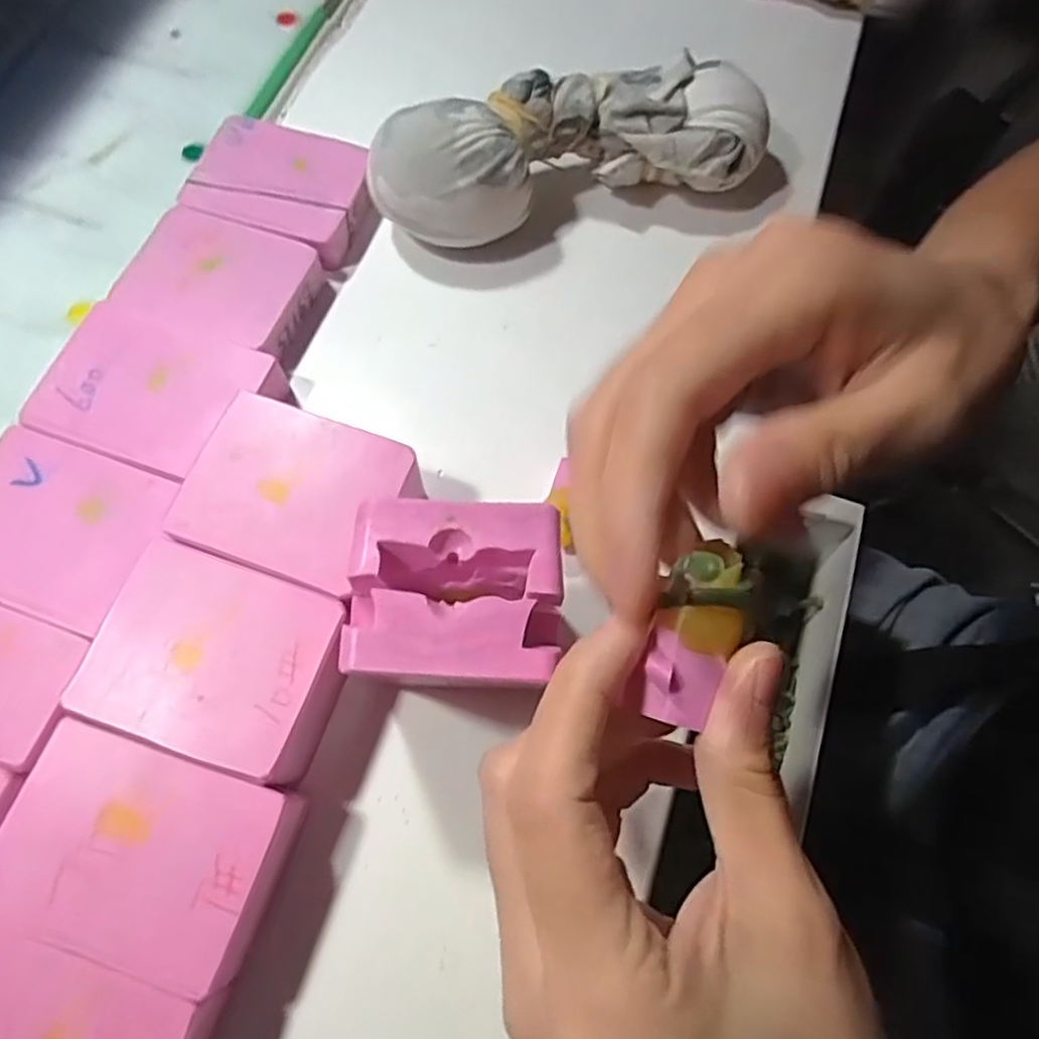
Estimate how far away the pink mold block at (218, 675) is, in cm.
21.1
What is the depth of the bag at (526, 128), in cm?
29.0
